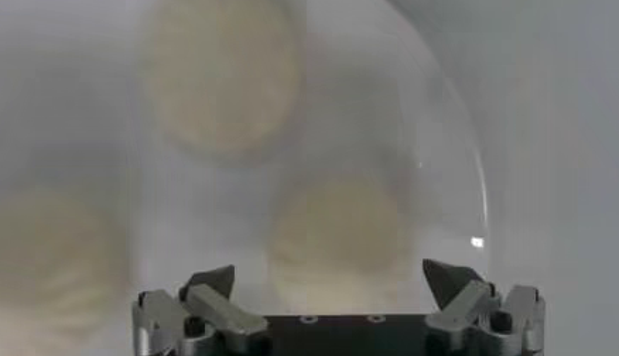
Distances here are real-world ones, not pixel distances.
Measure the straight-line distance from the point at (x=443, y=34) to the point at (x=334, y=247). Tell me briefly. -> ~14.4 cm
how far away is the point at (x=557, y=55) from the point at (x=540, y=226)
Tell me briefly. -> About 11.3 cm.
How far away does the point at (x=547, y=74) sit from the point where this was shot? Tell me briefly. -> It's 30.1 cm away.
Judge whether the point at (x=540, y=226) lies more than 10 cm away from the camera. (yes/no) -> Yes
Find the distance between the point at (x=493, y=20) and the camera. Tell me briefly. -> Somewhere near 28.8 cm.
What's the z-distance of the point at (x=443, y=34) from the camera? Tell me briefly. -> About 28.0 cm.
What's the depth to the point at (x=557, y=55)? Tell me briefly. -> 30.2 cm.
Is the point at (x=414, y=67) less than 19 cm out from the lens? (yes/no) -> No
